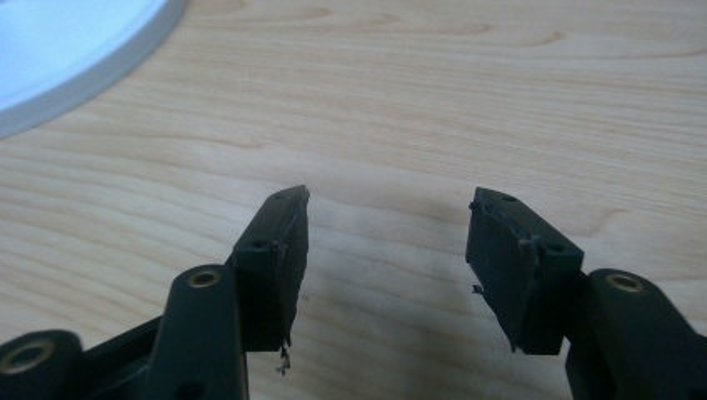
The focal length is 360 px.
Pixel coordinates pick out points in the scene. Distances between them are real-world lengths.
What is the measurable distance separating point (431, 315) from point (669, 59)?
161 mm

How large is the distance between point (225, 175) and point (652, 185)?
0.159 metres

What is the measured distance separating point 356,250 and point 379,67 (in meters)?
0.093

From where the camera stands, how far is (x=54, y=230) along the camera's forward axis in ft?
0.447

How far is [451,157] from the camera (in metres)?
0.142

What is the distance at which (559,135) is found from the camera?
0.143 metres

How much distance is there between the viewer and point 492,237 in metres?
0.085

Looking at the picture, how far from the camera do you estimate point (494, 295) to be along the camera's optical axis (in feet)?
0.278

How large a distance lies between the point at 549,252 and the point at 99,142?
177 mm

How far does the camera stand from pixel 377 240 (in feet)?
0.412

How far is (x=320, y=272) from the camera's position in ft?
0.397

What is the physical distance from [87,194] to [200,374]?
5.21 inches

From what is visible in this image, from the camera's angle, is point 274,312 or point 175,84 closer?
point 274,312

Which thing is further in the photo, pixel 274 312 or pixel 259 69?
pixel 259 69

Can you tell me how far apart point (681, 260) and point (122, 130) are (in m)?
0.218

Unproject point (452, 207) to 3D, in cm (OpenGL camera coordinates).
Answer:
(3.6, -0.3, -13.0)

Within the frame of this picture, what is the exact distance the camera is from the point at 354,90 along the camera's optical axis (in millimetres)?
163

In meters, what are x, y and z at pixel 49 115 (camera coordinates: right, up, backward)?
(-0.140, 0.039, -0.165)

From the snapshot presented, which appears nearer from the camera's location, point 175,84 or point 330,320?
point 330,320

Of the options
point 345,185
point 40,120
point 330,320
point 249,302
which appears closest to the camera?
point 249,302

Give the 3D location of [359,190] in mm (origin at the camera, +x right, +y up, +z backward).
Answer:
(2, 3, -136)

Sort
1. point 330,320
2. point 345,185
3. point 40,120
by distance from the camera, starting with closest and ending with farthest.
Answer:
point 330,320, point 345,185, point 40,120

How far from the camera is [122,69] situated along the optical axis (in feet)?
0.581
